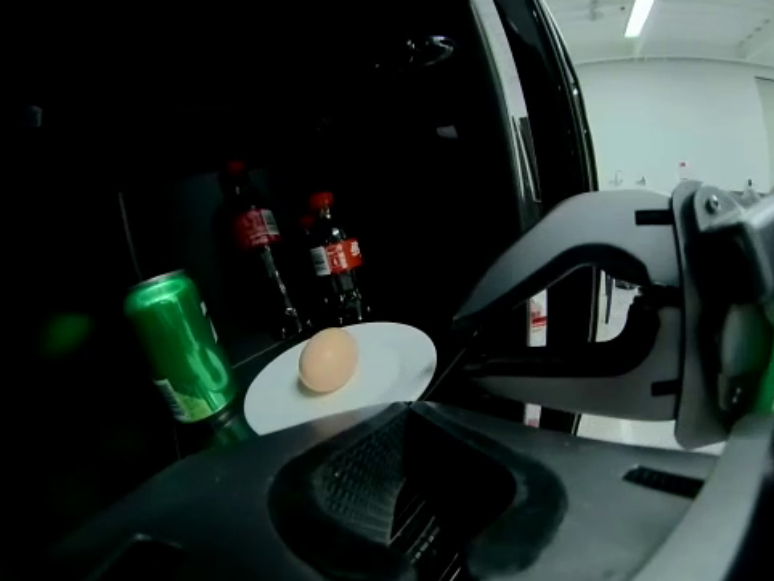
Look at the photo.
The egg vs the fridge, which is nearer the lens?

egg

Across, is the egg bigger than 0.86 inches? Write 1 for yes and 0 for no.

1

Tell me how far it is between the egg at [329, 358] and the fridge at [371, 90]. [inches] Round it. Leave out the unit.

12

